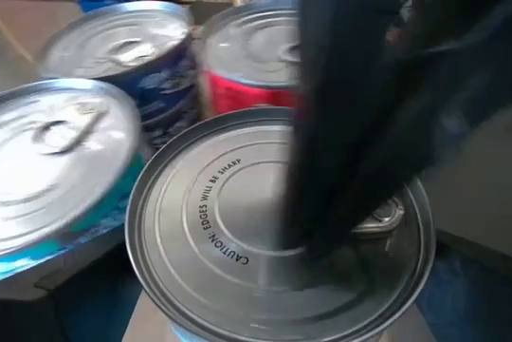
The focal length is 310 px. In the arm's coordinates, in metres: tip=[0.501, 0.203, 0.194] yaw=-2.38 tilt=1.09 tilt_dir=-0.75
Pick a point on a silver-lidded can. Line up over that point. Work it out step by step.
Silver-lidded can: pixel (123, 47)
Going straight down, the gripper lands at: (273, 227)
Error right in the picture ≈ -0.069 m
Error up in the picture ≈ 0.095 m
Picture right, in the arm's axes = (cos(yaw), sin(yaw)) = (cos(-2.38), sin(-2.38)) = (-0.724, -0.690)
Picture up, in the arm's axes = (-sin(yaw), cos(yaw)) = (0.690, -0.724)
Move = error right × picture right + error up × picture up = -0.069 × (-0.724, -0.690) + 0.095 × (0.690, -0.724) = (0.116, -0.021) m
Goal = tip + move = (0.501, 0.203) + (0.116, -0.021) = (0.617, 0.182) m
Distance to move = √(0.116² + (-0.021)²) = 0.118 m
Lined up to begin with (within 0.02 m)? 0.118 ≥ 0.02, so no
